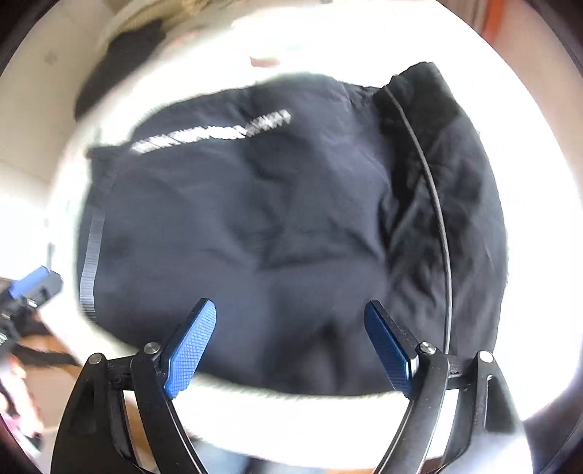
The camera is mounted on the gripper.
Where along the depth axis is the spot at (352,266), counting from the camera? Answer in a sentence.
From where the picture was taken, the spot at (352,266) is about 16.6 cm away.
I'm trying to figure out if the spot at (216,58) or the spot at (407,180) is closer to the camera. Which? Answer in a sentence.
In this photo, of the spot at (216,58) and the spot at (407,180), the one closer to the camera is the spot at (407,180).
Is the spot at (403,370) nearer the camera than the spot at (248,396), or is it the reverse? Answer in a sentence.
Checking the spot at (403,370) against the spot at (248,396), the one with less depth is the spot at (403,370).
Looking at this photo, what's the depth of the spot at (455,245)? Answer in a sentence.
The camera is separated from the spot at (455,245) by 14.4 cm.
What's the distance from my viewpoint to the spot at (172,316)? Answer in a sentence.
The range from the camera to the spot at (172,316) is 14.0 cm.
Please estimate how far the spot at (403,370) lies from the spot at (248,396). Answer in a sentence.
The spot at (403,370) and the spot at (248,396) sit about 15.1 cm from each other.
